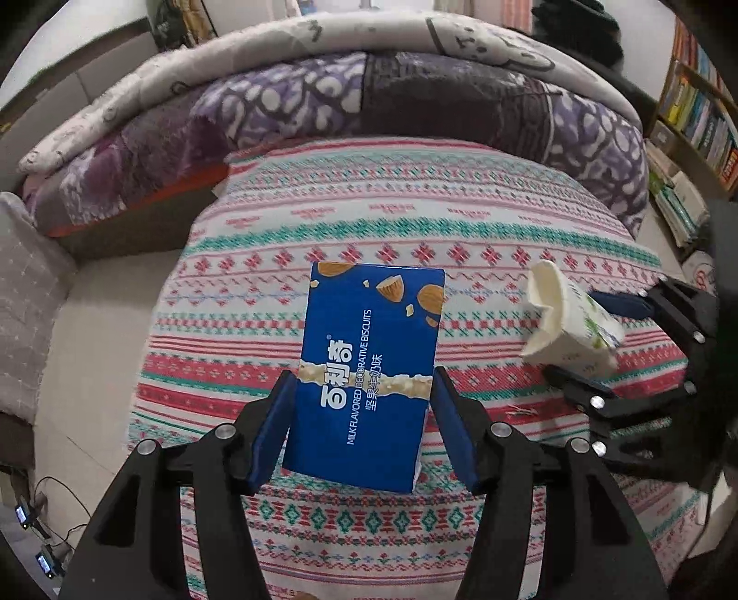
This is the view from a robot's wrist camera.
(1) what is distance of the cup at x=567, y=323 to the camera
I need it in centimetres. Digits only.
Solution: 14.5
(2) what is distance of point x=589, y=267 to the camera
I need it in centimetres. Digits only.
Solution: 20.7
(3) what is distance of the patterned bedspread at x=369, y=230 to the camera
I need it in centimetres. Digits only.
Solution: 23.1
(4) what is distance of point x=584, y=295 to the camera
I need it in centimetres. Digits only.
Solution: 15.9
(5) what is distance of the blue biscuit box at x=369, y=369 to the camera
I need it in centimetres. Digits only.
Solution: 10.4
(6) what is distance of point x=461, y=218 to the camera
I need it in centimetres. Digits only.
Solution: 23.1
